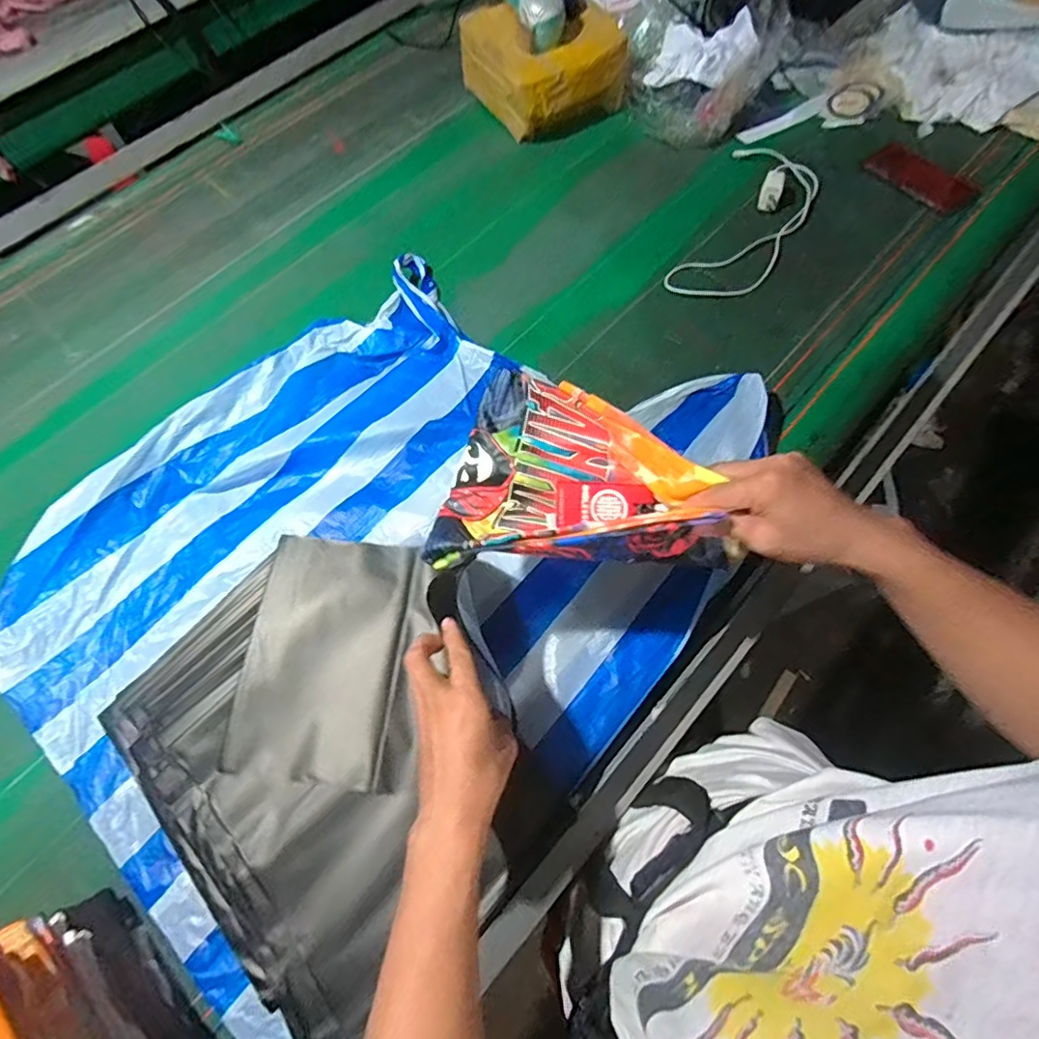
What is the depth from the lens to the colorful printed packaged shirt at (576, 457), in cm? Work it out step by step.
Opposite edges: (423, 552), (727, 538)
Real size across the line of sight ~ 27.8 cm
Apparent size = sqrt((727 - 423)**2 + (552 - 538)**2) = 304 px
Focal length ~ 570 px
Distance = focal length * real size / apparent size = 570 * 27.8 / 304 = 52.1 cm
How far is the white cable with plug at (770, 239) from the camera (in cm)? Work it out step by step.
Opposite edges: (785, 155), (706, 299)
Real size across the line of sight ~ 24.6 cm
Apparent size = sqrt((785 - 706)**2 + (299 - 155)**2) = 164 px
Distance = focal length * real size / apparent size = 570 * 24.6 / 164 = 85.5 cm
